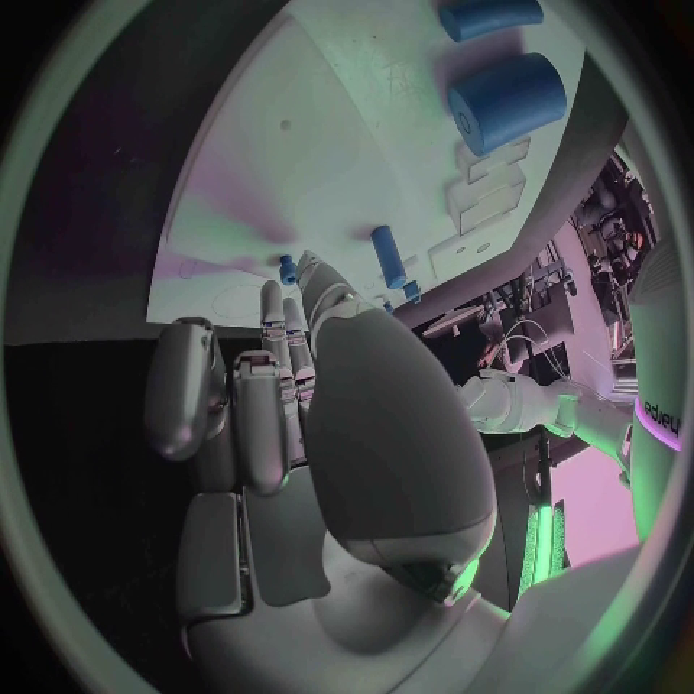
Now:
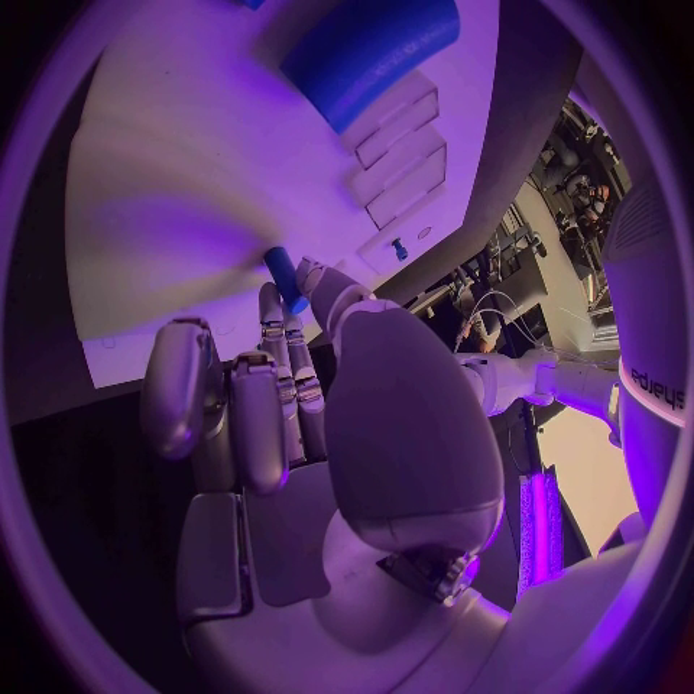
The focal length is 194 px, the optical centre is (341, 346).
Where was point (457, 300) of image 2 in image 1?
[485, 323]
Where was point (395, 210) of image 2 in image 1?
[476, 222]
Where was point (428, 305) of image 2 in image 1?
[454, 323]
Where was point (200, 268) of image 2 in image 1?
[308, 221]
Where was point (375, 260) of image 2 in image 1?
[438, 263]
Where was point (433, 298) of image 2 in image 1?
[460, 317]
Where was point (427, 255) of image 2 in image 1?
[475, 270]
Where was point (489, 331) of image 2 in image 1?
[513, 360]
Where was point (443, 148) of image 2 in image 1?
[523, 183]
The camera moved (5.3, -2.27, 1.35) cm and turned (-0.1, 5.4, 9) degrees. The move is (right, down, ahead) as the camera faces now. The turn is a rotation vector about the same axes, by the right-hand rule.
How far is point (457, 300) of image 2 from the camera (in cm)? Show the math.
Match in image 1: (485, 323)
Lens distortion: too large to triangulate
Depth ≈ 158.4 cm
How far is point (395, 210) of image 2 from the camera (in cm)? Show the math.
Match in image 1: (476, 222)
Lens distortion: too large to triangulate
Depth ≈ 13.9 cm
